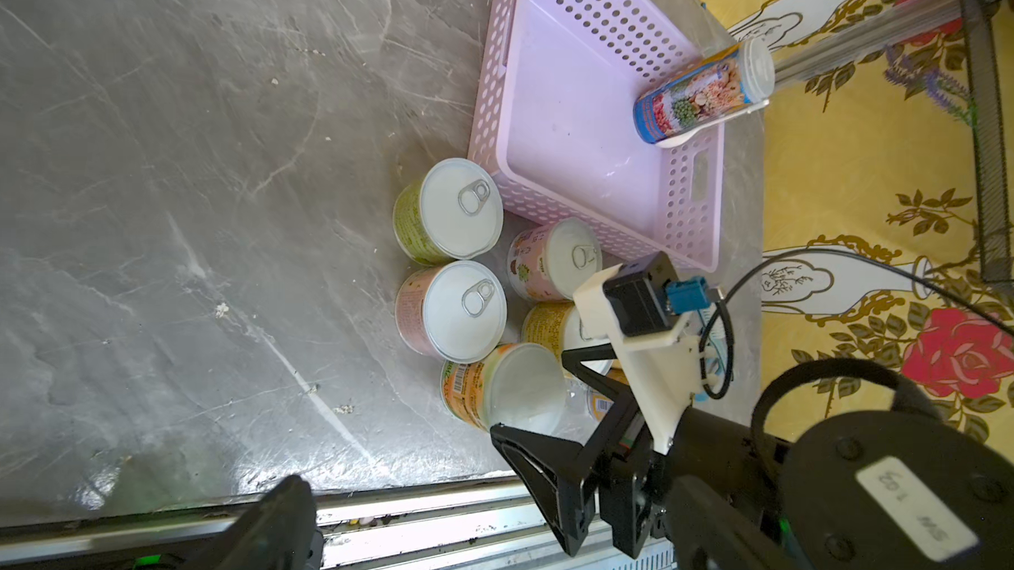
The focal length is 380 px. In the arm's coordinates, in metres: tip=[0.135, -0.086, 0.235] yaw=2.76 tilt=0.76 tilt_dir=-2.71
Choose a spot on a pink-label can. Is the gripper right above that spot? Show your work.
Pink-label can: pixel (457, 312)
Where the gripper would land: (319, 371)
Error right in the picture ≈ 0.088 m
Error up in the picture ≈ 0.043 m
Picture right, in the arm's axes = (cos(yaw), sin(yaw)) = (cos(2.76), sin(2.76)) = (-0.928, 0.372)
Picture up, in the arm's axes = (-sin(yaw), cos(yaw)) = (-0.372, -0.928)
Move = error right * picture right + error up * picture up = 0.088 * (-0.928, 0.372) + 0.043 * (-0.372, -0.928) = (-0.098, -0.007) m
Goal = tip + move = (0.135, -0.086) + (-0.098, -0.007) = (0.037, -0.093) m
Distance to move = sqrt((-0.098)^2 + (-0.007)^2) = 0.098 m
Lined up (within 0.02 m)? 0.098 >= 0.02, so no
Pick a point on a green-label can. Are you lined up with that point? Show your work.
Green-label can: pixel (448, 212)
Where the gripper would land: (319, 371)
Error right in the picture ≈ 0.082 m
Error up in the picture ≈ 0.116 m
Picture right, in the arm's axes = (cos(yaw), sin(yaw)) = (cos(2.76), sin(2.76)) = (-0.928, 0.372)
Picture up, in the arm's axes = (-sin(yaw), cos(yaw)) = (-0.372, -0.928)
Move = error right * picture right + error up * picture up = 0.082 * (-0.928, 0.372) + 0.116 * (-0.372, -0.928) = (-0.119, -0.077) m
Goal = tip + move = (0.135, -0.086) + (-0.119, -0.077) = (0.016, -0.163) m
Distance to move = sqrt((-0.119)^2 + (-0.077)^2) = 0.142 m
Lined up (within 0.02 m)? 0.142 >= 0.02, so no
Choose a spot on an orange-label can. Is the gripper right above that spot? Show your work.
Orange-label can: pixel (505, 386)
Where the gripper would land: (319, 371)
Error right in the picture ≈ 0.117 m
Error up in the picture ≈ -0.010 m
Picture right, in the arm's axes = (cos(yaw), sin(yaw)) = (cos(2.76), sin(2.76)) = (-0.928, 0.372)
Picture up, in the arm's axes = (-sin(yaw), cos(yaw)) = (-0.372, -0.928)
Move = error right * picture right + error up * picture up = 0.117 * (-0.928, 0.372) + (-0.010) * (-0.372, -0.928) = (-0.105, 0.053) m
Goal = tip + move = (0.135, -0.086) + (-0.105, 0.053) = (0.030, -0.033) m
Distance to move = sqrt((-0.105)^2 + 0.053^2) = 0.118 m
Lined up (within 0.02 m)? 0.118 >= 0.02, so no
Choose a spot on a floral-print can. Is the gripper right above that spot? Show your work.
Floral-print can: pixel (555, 259)
Where the gripper would land: (319, 371)
Error right in the picture ≈ 0.192 m
Error up in the picture ≈ 0.088 m
Picture right, in the arm's axes = (cos(yaw), sin(yaw)) = (cos(2.76), sin(2.76)) = (-0.928, 0.372)
Picture up, in the arm's axes = (-sin(yaw), cos(yaw)) = (-0.372, -0.928)
Move = error right * picture right + error up * picture up = 0.192 * (-0.928, 0.372) + 0.088 * (-0.372, -0.928) = (-0.211, -0.010) m
Goal = tip + move = (0.135, -0.086) + (-0.211, -0.010) = (-0.076, -0.096) m
Distance to move = sqrt((-0.211)^2 + (-0.010)^2) = 0.211 m
Lined up (within 0.02 m)? 0.211 >= 0.02, so no
